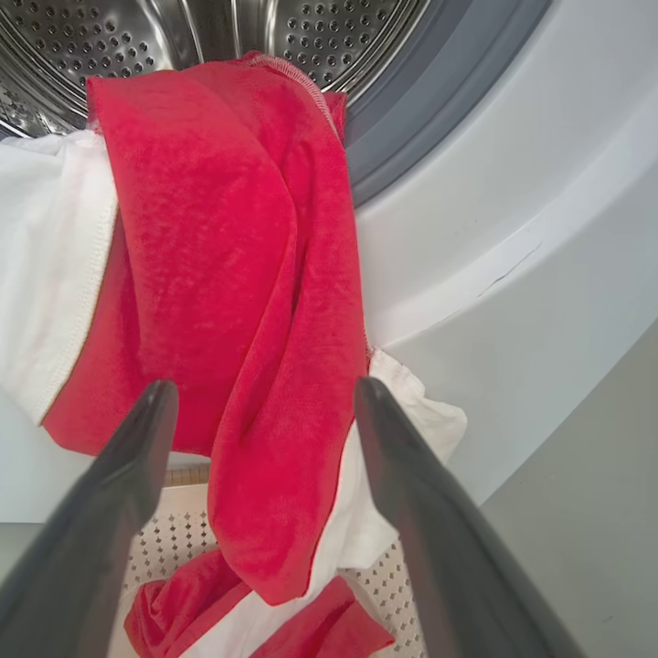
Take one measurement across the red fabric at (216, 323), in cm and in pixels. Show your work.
True size ≈ 12.0 cm
Endpoints: (97, 308), (365, 343)
Apparent size = sqrt((365 - 97)^2 + (343 - 308)^2) = 270 px
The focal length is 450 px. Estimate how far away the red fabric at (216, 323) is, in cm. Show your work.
Depth = focal length * true size / apparent size = 450 * 12.0 / 270 = 20.0 cm
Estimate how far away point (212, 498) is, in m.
0.22
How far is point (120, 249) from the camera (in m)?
0.19
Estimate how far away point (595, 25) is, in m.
0.16
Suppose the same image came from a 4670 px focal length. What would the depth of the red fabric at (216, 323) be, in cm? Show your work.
Depth = focal length * true size / apparent size = 4670 * 12.0 / 270 = 207.6 cm
